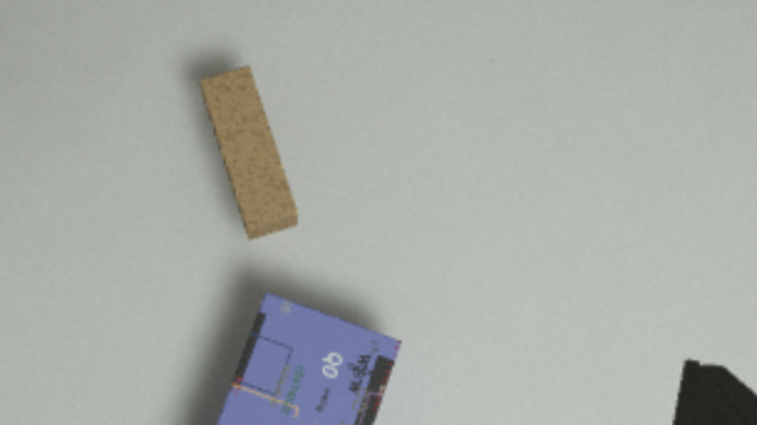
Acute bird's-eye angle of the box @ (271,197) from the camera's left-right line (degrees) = 71°
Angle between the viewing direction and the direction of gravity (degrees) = 14°
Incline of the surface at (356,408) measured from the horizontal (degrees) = 0°
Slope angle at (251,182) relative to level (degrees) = 0°
